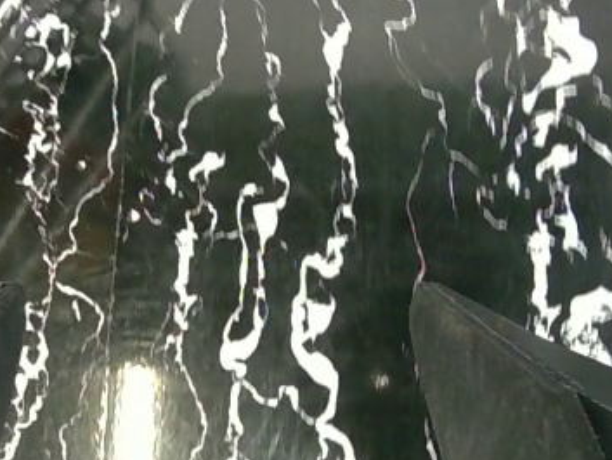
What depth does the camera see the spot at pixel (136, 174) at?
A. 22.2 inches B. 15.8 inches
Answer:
B. 15.8 inches
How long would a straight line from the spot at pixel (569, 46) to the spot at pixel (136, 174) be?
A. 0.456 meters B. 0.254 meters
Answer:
B. 0.254 meters
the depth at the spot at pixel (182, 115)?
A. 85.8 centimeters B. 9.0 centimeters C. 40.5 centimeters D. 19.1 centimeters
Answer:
C. 40.5 centimeters
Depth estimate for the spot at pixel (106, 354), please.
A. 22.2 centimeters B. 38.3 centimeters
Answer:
B. 38.3 centimeters
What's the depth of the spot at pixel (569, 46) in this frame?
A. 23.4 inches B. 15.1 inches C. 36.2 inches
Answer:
B. 15.1 inches
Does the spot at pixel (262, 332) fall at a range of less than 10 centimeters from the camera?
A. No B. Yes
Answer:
A. No
